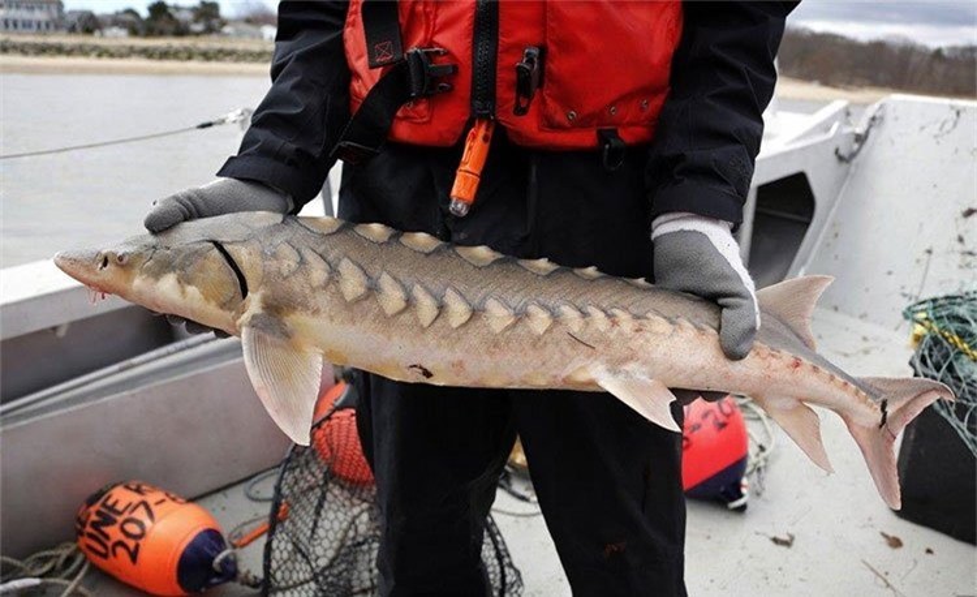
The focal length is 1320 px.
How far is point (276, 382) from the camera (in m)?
1.290
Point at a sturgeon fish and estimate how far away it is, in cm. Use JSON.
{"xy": [485, 323], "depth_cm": 133.4}
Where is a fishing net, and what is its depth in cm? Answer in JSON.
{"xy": [340, 523], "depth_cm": 201.3}
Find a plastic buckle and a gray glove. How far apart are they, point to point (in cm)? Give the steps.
Plastic buckle: pixel (528, 78), depth: about 136.6 cm
Gray glove: pixel (211, 207), depth: about 138.6 cm
Offset in the image plane: about 35.8 cm
Depth offset = 138.6 - 136.6 = 2.0 cm
Distance = sqrt(offset in the image plane^2 + depth offset^2) = sqrt(35.8^2 + 2.0^2) = 35.9 cm
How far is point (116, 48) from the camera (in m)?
2.459
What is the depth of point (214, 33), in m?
2.616
